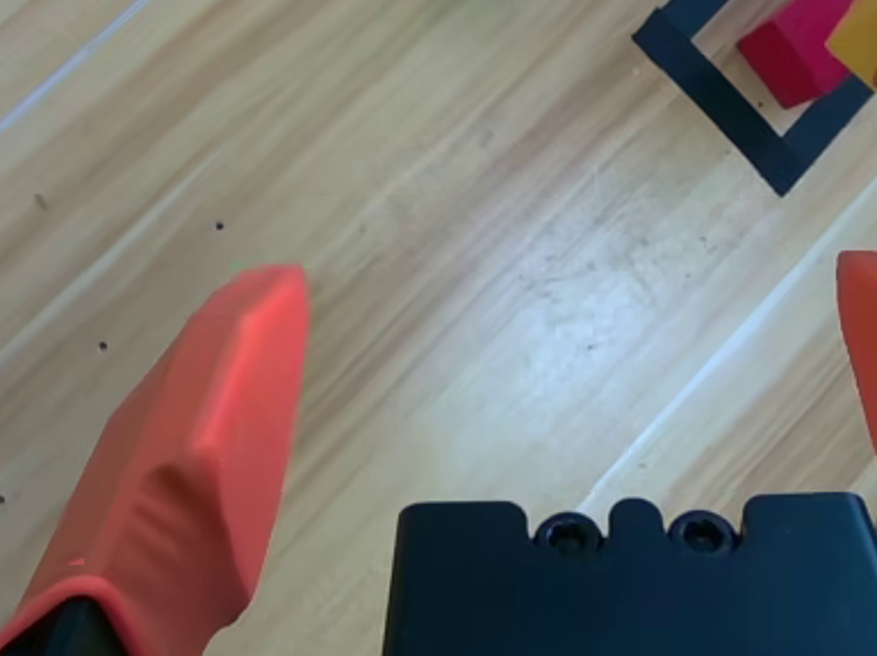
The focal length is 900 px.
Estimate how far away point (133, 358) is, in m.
0.36
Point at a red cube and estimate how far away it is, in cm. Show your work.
Position in the image: (787, 53)
Opposite edges: (786, 5), (844, 80)
Apparent span = sqrt((844 - 786)^2 + (80 - 5)^2) = 95 px
Real span ≈ 4.2 cm
Distance from the camera = focal length * real span / apparent span = 900 * 4.2 / 95 = 39.8 cm
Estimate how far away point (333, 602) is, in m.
0.38
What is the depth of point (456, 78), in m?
0.40
